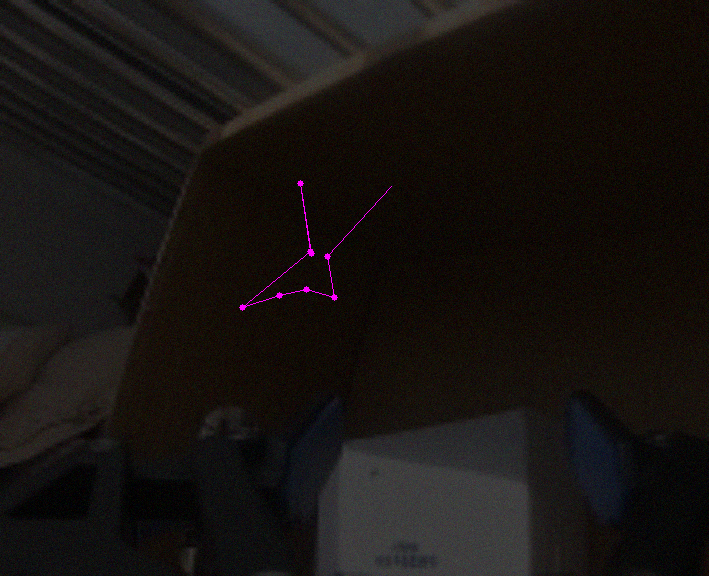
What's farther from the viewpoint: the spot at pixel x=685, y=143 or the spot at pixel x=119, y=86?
The spot at pixel x=119, y=86, I'd say.

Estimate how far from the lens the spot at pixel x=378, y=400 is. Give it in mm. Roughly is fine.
Somewhere near 284 mm.

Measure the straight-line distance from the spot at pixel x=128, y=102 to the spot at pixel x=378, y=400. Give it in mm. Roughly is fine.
695 mm

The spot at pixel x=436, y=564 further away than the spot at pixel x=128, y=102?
Nope

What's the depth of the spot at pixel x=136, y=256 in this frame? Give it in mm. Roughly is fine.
I'd say 1456 mm.

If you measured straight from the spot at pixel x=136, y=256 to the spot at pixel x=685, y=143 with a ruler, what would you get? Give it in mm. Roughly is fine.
roughly 1437 mm

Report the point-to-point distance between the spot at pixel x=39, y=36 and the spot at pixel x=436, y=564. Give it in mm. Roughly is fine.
~823 mm

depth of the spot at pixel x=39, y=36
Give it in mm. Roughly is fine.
The depth is 724 mm.

